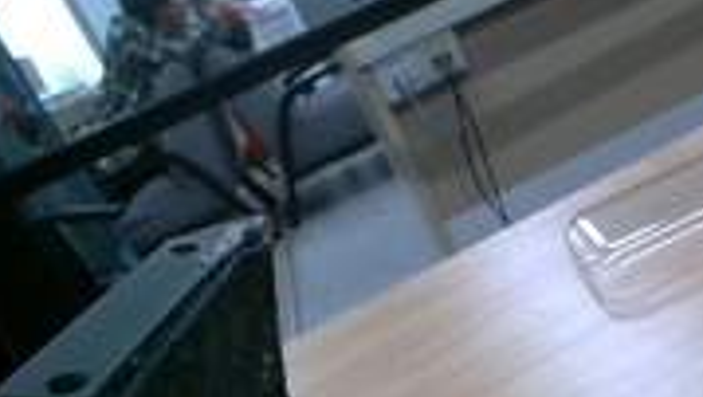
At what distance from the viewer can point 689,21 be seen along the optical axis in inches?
61.52

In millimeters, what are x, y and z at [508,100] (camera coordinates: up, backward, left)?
(185, -1595, -299)

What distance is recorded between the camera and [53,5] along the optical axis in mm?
4417

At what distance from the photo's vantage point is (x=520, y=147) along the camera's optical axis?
1.628m

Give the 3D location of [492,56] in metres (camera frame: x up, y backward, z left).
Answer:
(0.257, -1.553, -0.262)

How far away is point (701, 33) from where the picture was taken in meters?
1.571

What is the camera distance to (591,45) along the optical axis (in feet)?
5.127

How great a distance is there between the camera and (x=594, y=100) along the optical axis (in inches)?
63.37

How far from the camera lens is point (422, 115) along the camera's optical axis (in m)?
1.593

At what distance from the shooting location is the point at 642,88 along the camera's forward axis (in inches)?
63.27

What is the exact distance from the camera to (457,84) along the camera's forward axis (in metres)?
1.560
